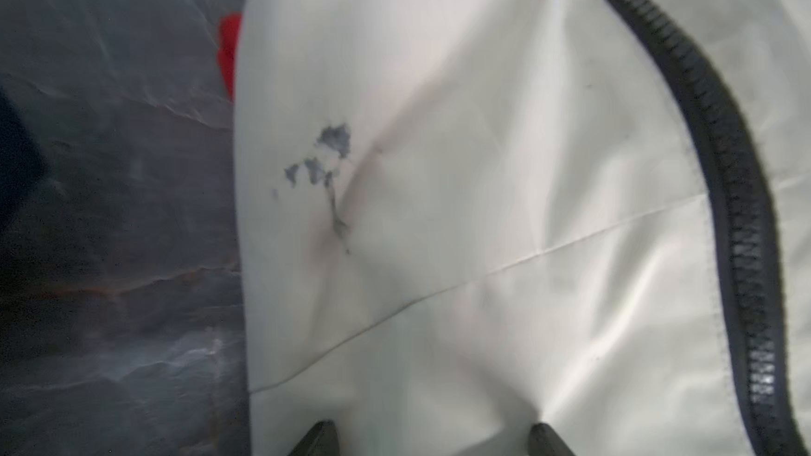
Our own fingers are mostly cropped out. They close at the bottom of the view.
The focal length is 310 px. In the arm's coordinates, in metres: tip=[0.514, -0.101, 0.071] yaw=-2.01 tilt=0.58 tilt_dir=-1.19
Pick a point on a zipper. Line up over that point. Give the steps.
Zipper: pixel (740, 199)
Spot straight below the gripper: (430, 442)
Error right in the image ~ 0.071 m
Error up in the image ~ 0.067 m
Image right, in the arm's axes = (cos(yaw), sin(yaw)) = (cos(-2.01), sin(-2.01)) = (-0.425, -0.905)
Image up, in the arm's axes = (-sin(yaw), cos(yaw)) = (0.905, -0.425)
Move = error right * image right + error up * image up = 0.071 * (-0.425, -0.905) + 0.067 * (0.905, -0.425) = (0.030, -0.093) m
Target = tip + move = (0.514, -0.101) + (0.030, -0.093) = (0.544, -0.194) m
Length of the move = sqrt(0.030**2 + (-0.093)**2) = 0.098 m
Lined up before moving (within 0.02 m)? 0.098 >= 0.02, so no
